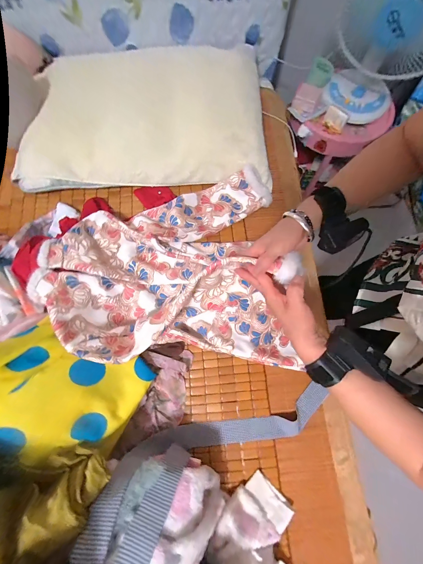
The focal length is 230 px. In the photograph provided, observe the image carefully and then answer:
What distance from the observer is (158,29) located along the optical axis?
620 mm

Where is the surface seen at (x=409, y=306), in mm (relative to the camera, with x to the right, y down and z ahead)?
(208, 26, 248)

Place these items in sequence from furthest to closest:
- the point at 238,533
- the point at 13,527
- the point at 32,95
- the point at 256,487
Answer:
the point at 32,95 > the point at 256,487 > the point at 238,533 > the point at 13,527

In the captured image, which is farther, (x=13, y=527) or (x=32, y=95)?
(x=32, y=95)

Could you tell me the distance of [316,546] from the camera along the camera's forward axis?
0.491m

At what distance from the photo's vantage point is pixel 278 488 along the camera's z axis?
19.57 inches

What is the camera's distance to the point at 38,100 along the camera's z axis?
0.594m

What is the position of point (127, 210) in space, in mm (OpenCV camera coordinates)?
(-242, -206, 654)

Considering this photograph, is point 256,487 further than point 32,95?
No

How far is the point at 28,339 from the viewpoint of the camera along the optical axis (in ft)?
1.421

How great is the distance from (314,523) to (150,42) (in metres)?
1.278

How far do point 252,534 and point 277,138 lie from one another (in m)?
0.954

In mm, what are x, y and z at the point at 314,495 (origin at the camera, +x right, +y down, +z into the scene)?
(225, 470, 525)

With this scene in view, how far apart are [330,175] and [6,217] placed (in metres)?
1.142

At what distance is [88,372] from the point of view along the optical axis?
439mm

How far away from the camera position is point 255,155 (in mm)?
619

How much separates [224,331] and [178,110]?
540 millimetres

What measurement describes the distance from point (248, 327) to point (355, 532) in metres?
0.451

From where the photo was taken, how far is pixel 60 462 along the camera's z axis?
0.391 m

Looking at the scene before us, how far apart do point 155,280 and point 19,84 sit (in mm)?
603

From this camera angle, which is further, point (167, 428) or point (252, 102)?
point (252, 102)

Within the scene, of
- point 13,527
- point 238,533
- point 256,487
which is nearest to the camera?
point 13,527

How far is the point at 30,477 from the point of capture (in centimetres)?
37.3
